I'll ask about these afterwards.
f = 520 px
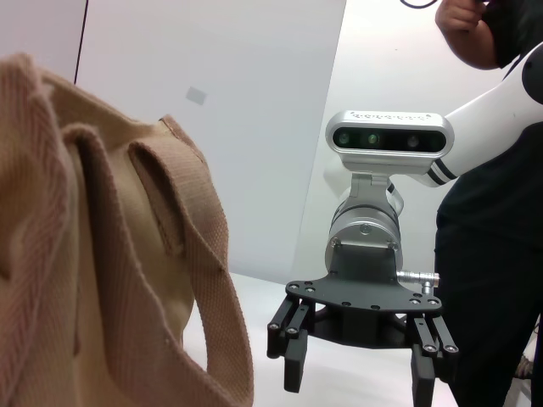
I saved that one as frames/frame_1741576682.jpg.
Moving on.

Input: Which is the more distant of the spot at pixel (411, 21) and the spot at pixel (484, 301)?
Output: Of the two, the spot at pixel (411, 21) and the spot at pixel (484, 301), the farther is the spot at pixel (411, 21).
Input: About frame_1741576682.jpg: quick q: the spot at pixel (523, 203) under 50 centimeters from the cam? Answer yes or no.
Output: No
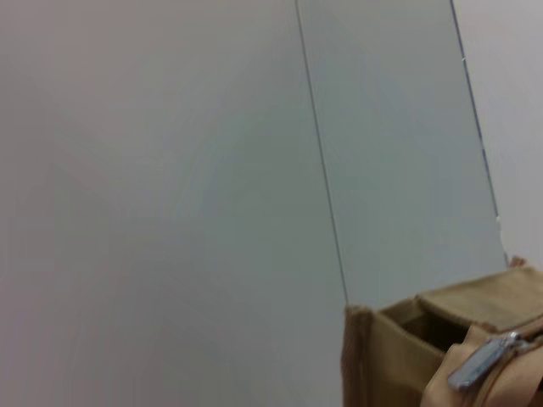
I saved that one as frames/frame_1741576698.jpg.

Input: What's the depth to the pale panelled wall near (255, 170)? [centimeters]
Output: In camera coordinates, the pale panelled wall near (255, 170) has a depth of 51.6 centimeters.
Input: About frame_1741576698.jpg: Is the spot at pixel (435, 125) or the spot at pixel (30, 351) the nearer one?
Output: Between the spot at pixel (435, 125) and the spot at pixel (30, 351), the one closer to the camera is the spot at pixel (30, 351).
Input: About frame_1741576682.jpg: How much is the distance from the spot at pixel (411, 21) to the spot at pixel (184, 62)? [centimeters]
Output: The Euclidean distance from the spot at pixel (411, 21) to the spot at pixel (184, 62) measures 114.9 centimeters.
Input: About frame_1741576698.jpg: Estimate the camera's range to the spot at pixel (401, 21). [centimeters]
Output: The distance from the camera to the spot at pixel (401, 21) is 74.5 centimeters.
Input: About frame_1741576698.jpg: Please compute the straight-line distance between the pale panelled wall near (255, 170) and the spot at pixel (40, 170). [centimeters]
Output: A string stretched from the pale panelled wall near (255, 170) to the spot at pixel (40, 170) would measure 20.4 centimeters.
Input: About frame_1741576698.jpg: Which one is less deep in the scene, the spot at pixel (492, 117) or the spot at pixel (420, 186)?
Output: Of the spot at pixel (492, 117) and the spot at pixel (420, 186), nearest the camera position is the spot at pixel (420, 186).
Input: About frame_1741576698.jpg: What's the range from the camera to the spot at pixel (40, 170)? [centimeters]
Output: Looking through the camera, the spot at pixel (40, 170) is about 38.7 centimeters away.
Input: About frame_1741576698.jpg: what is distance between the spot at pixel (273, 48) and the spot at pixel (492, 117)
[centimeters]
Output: The Euclidean distance from the spot at pixel (273, 48) to the spot at pixel (492, 117) measures 42.6 centimeters.
